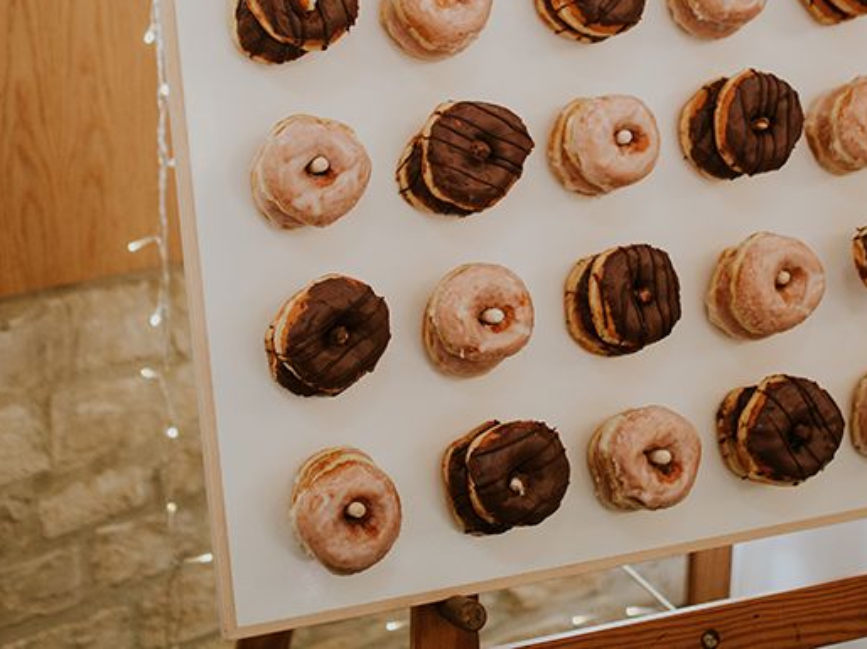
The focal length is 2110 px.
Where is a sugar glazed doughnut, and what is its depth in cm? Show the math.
Location: (344, 509)
Opposite edges: (328, 449), (363, 570)
Size in the image = √((363 - 328)² + (570 - 449)²) = 126 px
Physical size ≈ 9.3 cm
Distance = focal length · physical size / size in the image = 2110 · 9.3 / 126 = 155.7 cm
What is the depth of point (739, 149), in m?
1.716
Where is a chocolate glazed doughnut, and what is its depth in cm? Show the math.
Location: (328, 336)
Opposite edges: (275, 380), (376, 294)
Size in the image = √((376 - 275)² + (380 - 294)²) = 133 px
Physical size ≈ 9.9 cm
Distance = focal length · physical size / size in the image = 2110 · 9.9 / 133 = 157.1 cm
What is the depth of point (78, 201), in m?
2.129
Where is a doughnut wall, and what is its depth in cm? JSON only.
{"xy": [584, 88], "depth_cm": 170.2}
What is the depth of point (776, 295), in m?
1.707
